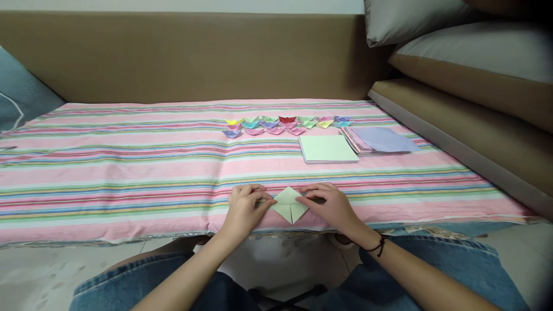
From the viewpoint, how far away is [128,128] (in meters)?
0.498

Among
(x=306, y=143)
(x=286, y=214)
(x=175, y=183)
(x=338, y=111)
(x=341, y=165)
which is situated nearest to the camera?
(x=286, y=214)

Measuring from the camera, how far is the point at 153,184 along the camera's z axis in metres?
0.323

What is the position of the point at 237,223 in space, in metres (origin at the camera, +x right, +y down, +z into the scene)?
(-0.054, 0.143, 0.221)

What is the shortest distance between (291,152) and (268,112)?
0.288 metres

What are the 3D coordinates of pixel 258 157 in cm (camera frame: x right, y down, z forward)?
(-3.6, 0.6, 39.3)

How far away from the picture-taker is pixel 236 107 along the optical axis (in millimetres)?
617

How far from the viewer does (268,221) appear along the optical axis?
28.2 centimetres

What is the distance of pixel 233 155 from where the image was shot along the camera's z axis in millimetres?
407

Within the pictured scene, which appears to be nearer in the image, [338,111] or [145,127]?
[145,127]

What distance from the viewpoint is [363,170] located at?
1.176 ft

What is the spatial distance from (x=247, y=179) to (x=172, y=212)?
174 mm

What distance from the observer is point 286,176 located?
1.143 ft

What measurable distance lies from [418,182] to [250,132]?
48.7 centimetres

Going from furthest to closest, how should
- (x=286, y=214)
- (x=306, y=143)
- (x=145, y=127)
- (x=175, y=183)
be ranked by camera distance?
(x=145, y=127)
(x=306, y=143)
(x=175, y=183)
(x=286, y=214)

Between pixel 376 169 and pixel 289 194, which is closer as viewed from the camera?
pixel 289 194

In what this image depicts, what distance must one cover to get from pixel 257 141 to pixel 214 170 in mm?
172

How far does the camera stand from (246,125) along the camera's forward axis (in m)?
0.497

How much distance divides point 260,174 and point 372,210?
26.1 cm

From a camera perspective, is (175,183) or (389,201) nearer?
(389,201)

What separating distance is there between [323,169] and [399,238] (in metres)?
0.252

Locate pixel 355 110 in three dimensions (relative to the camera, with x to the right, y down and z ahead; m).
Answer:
(0.370, -0.266, 0.605)

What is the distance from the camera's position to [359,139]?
15.87 inches
